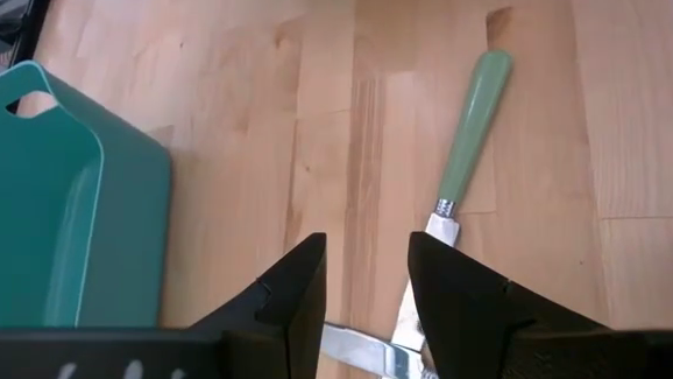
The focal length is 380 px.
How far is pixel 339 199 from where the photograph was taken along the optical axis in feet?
0.856

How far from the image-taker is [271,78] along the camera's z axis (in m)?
0.321

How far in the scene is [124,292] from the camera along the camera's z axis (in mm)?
269

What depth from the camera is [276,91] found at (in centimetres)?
31.5

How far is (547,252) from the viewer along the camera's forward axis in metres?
0.197

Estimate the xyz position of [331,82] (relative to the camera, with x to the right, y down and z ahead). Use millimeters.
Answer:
(-4, -83, 291)

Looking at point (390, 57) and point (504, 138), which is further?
point (390, 57)

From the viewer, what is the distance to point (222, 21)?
37.4 cm

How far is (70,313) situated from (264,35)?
32.2 centimetres

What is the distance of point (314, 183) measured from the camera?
0.273m

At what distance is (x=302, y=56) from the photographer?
1.023 ft

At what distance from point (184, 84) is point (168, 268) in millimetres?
182

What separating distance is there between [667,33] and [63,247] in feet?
1.688

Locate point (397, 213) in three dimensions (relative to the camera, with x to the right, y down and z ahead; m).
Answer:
(0.039, 0.015, 0.240)

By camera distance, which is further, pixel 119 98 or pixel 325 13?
pixel 119 98

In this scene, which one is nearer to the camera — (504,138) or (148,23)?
(504,138)

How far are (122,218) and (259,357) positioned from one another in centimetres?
26.9
